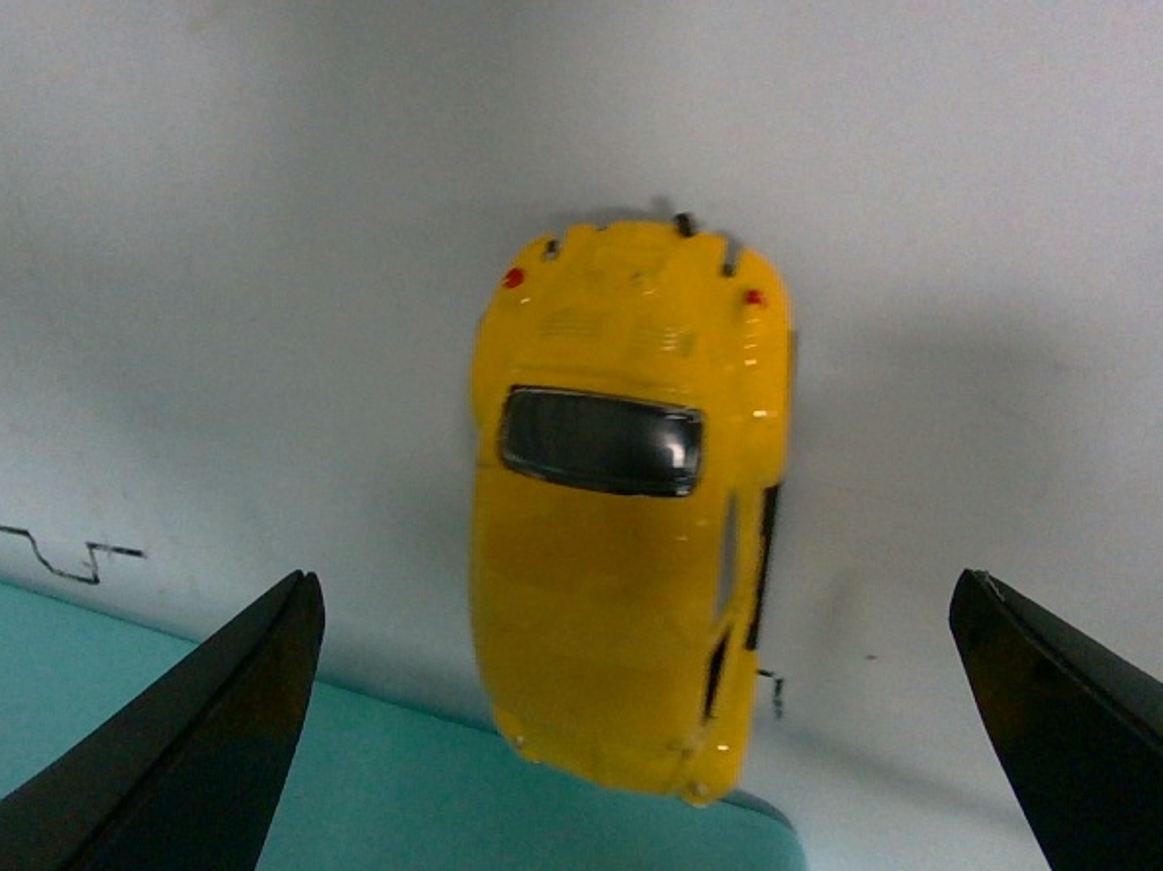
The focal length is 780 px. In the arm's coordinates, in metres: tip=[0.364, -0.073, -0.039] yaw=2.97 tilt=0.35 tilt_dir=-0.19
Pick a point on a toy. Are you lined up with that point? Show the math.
Toy: at (635, 361)
Going straight down, the gripper lands at: (621, 577)
Gap right in the picture ≈ -0.002 m
Gap up in the picture ≈ 0.028 m
Picture right, in the arm's axes = (cos(yaw), sin(yaw)) = (cos(2.97), sin(2.97)) = (-0.985, 0.171)
Picture up, in the arm's axes = (-sin(yaw), cos(yaw)) = (-0.171, -0.985)
Move = gap right * picture right + gap up * picture up = -0.002 * (-0.985, 0.171) + 0.028 * (-0.171, -0.985) = (-0.003, -0.028) m
New position = tip + move = (0.364, -0.073) + (-0.003, -0.028) = (0.361, -0.101) m
Distance to move = sqrt((-0.003)^2 + (-0.028)^2) = 0.028 m
Lined up (within 0.02 m)? 0.028 >= 0.02, so no
